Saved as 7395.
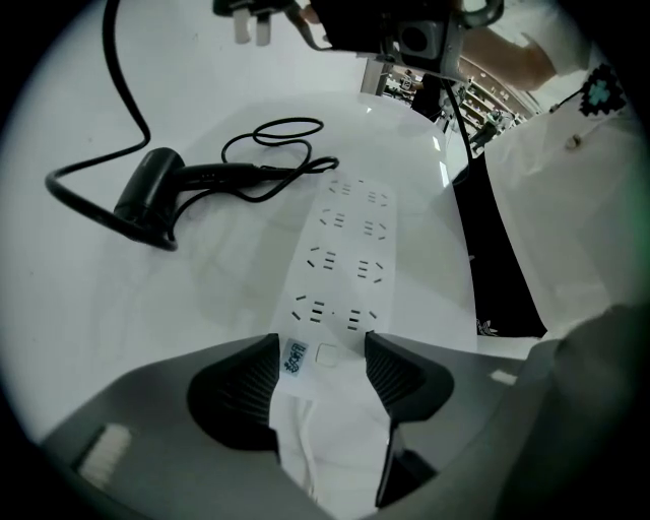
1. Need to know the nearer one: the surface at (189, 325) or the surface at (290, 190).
the surface at (189, 325)
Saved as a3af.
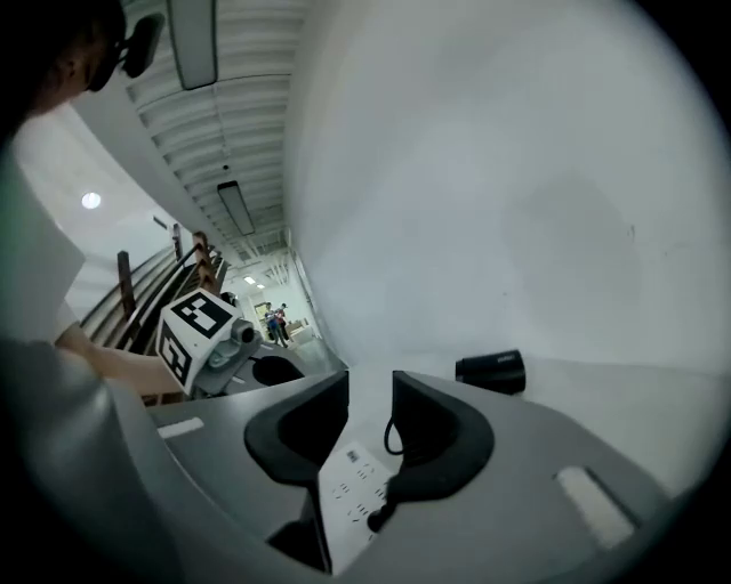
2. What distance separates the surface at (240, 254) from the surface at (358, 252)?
approximately 3954 mm
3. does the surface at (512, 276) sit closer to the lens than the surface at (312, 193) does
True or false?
true
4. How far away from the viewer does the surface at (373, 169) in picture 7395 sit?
approximately 226 mm
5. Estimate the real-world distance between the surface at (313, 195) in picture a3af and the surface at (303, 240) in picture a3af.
approximately 856 mm
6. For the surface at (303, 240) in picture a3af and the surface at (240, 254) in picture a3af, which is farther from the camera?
the surface at (240, 254) in picture a3af
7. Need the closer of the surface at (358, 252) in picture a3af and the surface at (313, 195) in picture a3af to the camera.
the surface at (358, 252) in picture a3af
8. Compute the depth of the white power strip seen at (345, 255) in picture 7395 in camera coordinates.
approximately 117 mm
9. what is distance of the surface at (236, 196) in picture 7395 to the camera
approximately 183 mm
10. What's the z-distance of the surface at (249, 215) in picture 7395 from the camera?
approximately 174 mm
